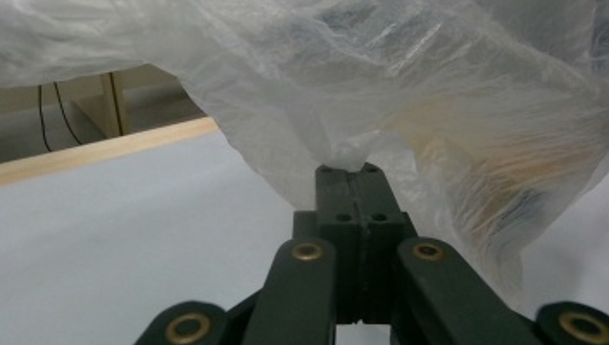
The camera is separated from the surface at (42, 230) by 31.8 cm.
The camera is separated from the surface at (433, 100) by 13.8 cm.
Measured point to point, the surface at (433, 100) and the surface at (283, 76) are 5.8 cm apart.
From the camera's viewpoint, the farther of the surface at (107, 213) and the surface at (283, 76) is the surface at (107, 213).
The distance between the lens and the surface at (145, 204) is 35.6 cm.
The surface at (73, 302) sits 26.8 cm from the camera.
